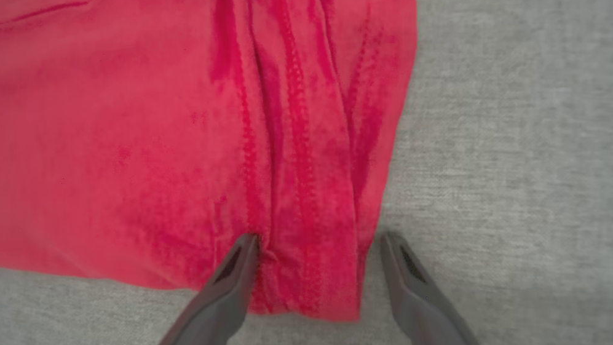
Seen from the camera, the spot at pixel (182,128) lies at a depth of 4.4 inches.
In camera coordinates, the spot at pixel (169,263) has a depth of 4.2 inches.
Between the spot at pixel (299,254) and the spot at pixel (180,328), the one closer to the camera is the spot at pixel (180,328).
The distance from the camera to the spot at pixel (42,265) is 4.8 inches.
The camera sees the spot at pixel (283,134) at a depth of 4.1 inches.
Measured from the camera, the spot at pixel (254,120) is 4.1 inches away.
